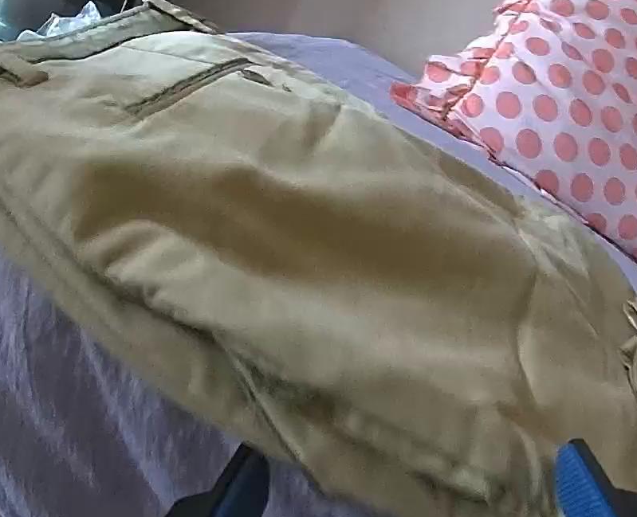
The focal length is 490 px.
Question: How far from the surface at x=450, y=323 is the surface at x=79, y=314? (Unit: inches)
Answer: 4.4 inches

Question: How far from the lavender sheet near x=17, y=364 is the surface at x=229, y=405? (Unit: inches)
Answer: 3.6 inches

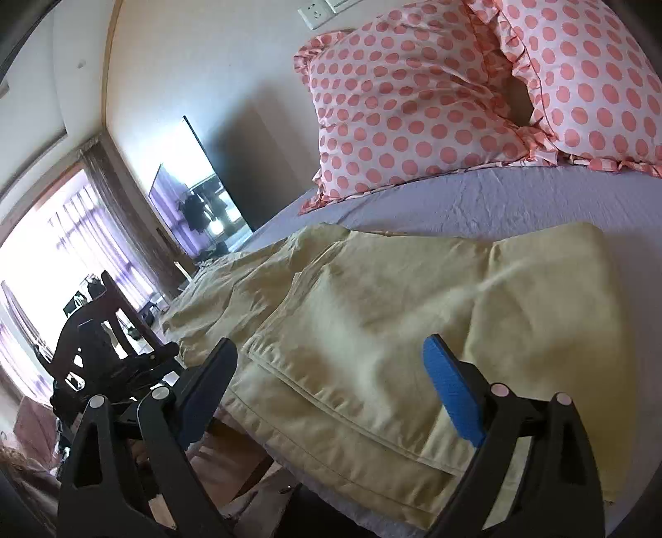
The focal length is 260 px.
Question: How far from the surface at x=492, y=245 is the pants near x=405, y=331? (Unit: inches)
Answer: 4.5 inches

Question: How far from the surface at x=265, y=154 is the surface at x=409, y=107? (Unit: inches)
Answer: 25.6 inches

